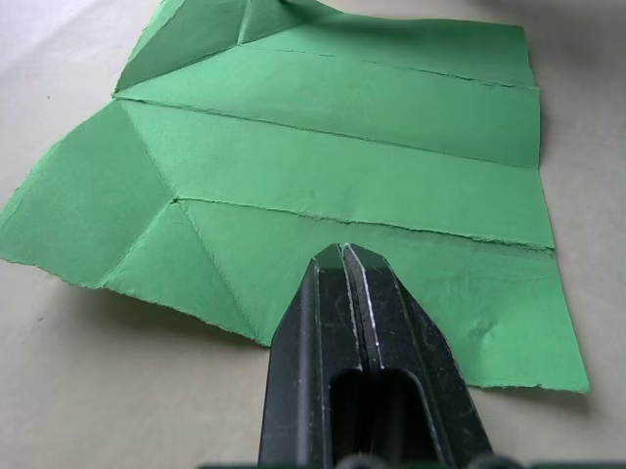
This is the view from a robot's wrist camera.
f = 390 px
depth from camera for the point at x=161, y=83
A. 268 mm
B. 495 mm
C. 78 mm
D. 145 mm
D
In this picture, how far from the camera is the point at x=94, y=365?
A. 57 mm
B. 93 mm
B
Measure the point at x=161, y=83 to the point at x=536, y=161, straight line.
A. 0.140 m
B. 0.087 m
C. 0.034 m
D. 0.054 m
A
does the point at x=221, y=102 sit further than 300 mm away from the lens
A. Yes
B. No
B
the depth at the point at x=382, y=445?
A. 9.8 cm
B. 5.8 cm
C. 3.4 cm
B
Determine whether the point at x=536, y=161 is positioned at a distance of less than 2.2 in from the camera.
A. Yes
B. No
B
